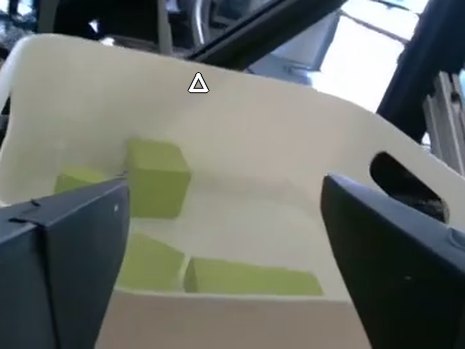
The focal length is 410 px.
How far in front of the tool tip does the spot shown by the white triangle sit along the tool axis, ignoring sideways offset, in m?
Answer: 0.132
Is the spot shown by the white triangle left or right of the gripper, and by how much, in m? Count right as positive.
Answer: -0.005
